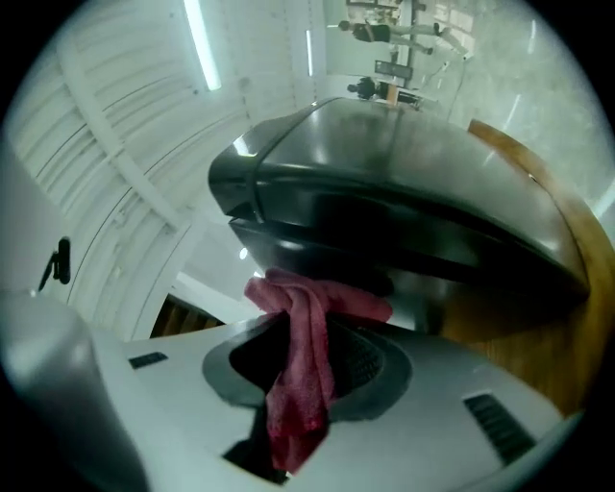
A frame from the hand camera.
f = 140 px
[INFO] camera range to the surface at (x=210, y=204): 60.2 inches
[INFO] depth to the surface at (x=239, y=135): 73.6 inches
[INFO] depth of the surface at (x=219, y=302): 44.2 inches
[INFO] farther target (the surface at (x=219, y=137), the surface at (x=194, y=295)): the surface at (x=219, y=137)
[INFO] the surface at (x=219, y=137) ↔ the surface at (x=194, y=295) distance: 79.5 inches
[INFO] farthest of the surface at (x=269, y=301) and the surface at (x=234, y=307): the surface at (x=234, y=307)
